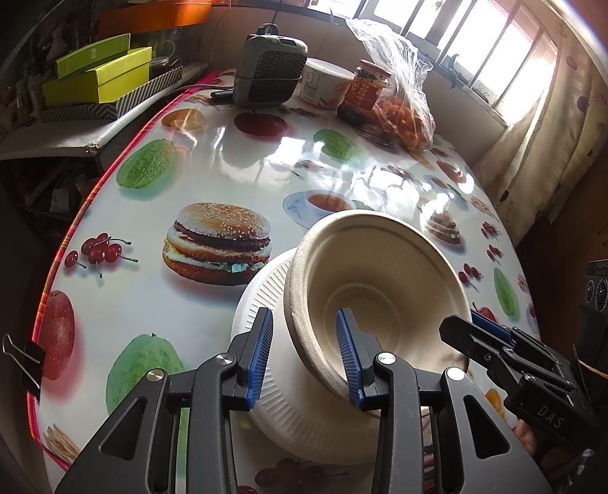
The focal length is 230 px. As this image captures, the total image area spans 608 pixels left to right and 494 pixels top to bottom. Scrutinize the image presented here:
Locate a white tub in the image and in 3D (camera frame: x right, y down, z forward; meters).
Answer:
(327, 84), at (0.048, -0.328, 0.360)

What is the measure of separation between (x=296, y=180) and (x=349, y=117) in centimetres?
24.6

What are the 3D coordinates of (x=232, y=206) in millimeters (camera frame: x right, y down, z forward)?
(-67, -47, 215)

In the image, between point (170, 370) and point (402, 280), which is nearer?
point (170, 370)

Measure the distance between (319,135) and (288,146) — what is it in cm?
7.5

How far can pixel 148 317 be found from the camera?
0.14m

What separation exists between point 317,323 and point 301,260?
52 mm

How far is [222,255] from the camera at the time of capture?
7.32 inches

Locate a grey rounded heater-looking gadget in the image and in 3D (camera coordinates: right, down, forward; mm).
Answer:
(270, 72), at (-48, -277, 274)

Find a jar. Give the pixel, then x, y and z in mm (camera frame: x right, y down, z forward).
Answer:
(365, 91), at (115, -297, 339)

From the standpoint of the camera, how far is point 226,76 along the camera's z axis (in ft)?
1.30

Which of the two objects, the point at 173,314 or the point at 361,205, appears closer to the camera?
the point at 173,314

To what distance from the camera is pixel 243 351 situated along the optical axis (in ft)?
0.28

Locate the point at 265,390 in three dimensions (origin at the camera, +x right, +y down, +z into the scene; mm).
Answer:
(-22, 80, 120)

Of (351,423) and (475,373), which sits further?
(475,373)

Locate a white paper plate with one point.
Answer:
(266, 380)

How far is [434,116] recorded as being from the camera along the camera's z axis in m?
0.57

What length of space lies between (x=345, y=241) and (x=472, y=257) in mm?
283

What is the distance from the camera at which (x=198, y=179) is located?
22.0 centimetres

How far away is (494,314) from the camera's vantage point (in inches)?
9.82

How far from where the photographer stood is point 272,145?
0.28 m
